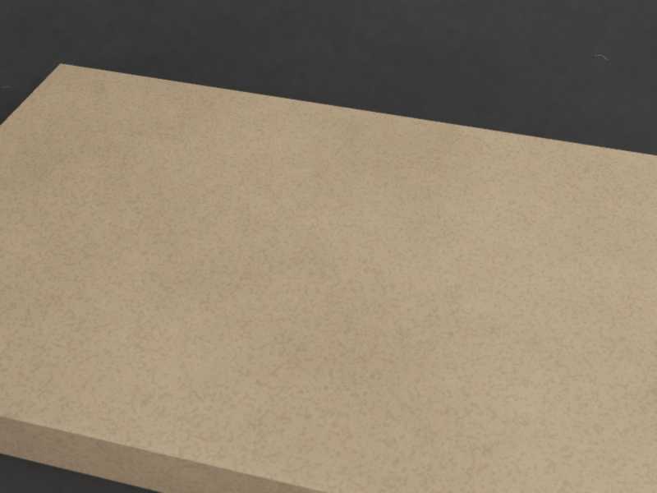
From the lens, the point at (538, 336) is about 18.0 centimeters away.
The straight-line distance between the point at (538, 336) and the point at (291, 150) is 9.7 centimeters.
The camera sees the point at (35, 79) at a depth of 29.4 centimeters.
